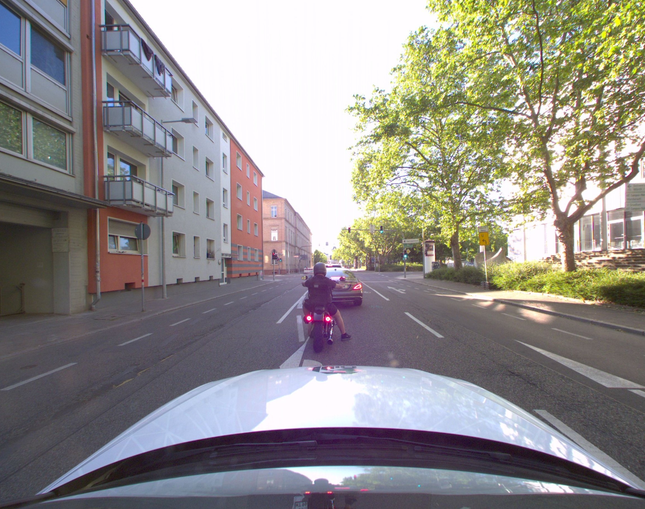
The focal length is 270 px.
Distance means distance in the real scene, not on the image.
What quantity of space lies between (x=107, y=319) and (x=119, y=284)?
9.10 ft

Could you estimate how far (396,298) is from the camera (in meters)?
11.7

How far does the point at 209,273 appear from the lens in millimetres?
18467

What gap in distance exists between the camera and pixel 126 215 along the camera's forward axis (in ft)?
37.3

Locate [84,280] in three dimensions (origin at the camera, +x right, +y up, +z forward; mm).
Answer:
(-8217, -895, 9591)

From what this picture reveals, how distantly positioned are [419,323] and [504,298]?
6.57 metres

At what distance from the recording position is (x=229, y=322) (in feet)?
25.2

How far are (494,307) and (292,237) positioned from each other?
166 feet

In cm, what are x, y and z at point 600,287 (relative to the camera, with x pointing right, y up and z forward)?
(919, -108, 859)

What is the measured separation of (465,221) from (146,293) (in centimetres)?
2208

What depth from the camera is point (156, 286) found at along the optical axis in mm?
13394

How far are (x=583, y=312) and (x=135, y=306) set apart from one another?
15.6 m

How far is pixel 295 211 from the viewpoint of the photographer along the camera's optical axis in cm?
6020

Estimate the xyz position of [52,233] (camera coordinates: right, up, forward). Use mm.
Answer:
(-8929, 680, 9266)

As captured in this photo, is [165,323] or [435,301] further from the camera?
[435,301]

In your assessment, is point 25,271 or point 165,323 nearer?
point 165,323

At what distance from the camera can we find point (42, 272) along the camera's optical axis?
935 centimetres

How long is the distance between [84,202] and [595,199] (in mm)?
18005

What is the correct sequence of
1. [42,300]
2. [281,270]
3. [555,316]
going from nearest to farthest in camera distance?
1. [555,316]
2. [42,300]
3. [281,270]

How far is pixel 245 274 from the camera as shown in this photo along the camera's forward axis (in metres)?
25.7

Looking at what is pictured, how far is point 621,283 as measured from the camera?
8.25 meters

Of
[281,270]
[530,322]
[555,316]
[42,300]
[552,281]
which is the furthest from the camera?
[281,270]

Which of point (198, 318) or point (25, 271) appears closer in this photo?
point (198, 318)
